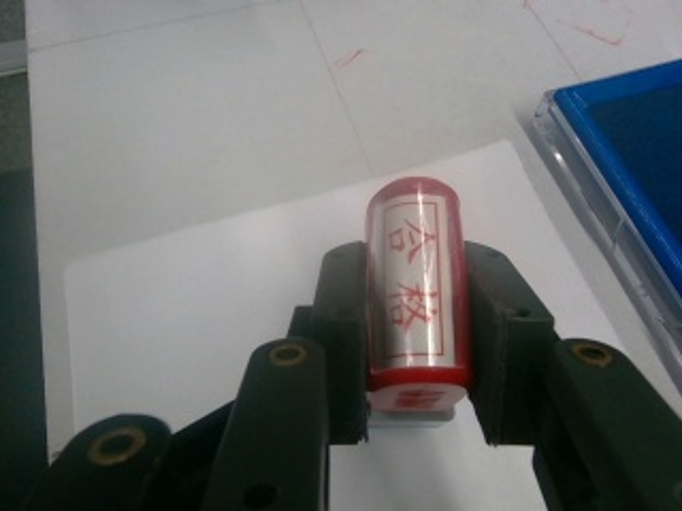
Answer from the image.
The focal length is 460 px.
- How much distance separates the camera from the surface at (x=258, y=282)?
- roughly 0.139 m
- Looking at this photo, would you say the red cylindrical stamp located at (x=416, y=288) is nearer to the camera than the white paper sheet located at (x=197, y=309)?
- yes
- Which is further off, the surface at (x=423, y=477) or the surface at (x=455, y=209)?
- the surface at (x=423, y=477)
- How far is the white paper sheet located at (x=197, y=309) located from the surface at (x=455, y=209)?
- roughly 0.081 m
- Depth estimate for the surface at (x=367, y=52), please.
- roughly 0.181 m
